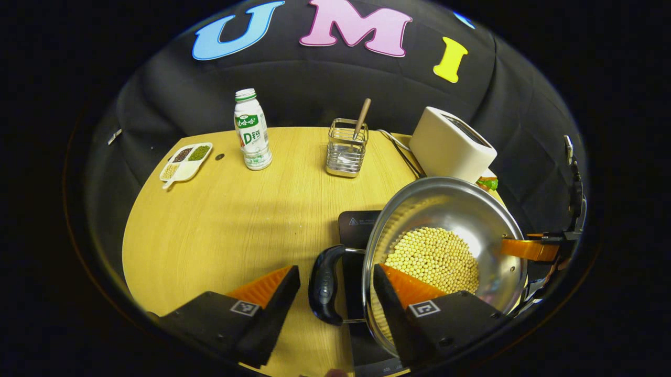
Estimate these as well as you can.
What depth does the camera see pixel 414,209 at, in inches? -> 7.9 inches.
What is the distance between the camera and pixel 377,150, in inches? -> Estimated at 17.9 inches.
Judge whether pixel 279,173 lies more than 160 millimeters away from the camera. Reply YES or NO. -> YES
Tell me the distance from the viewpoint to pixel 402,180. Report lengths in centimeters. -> Looks like 37.3 centimeters.
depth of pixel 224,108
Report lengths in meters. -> Somewhere near 0.436 meters.
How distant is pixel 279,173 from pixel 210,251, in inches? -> About 9.4 inches, straight-line.
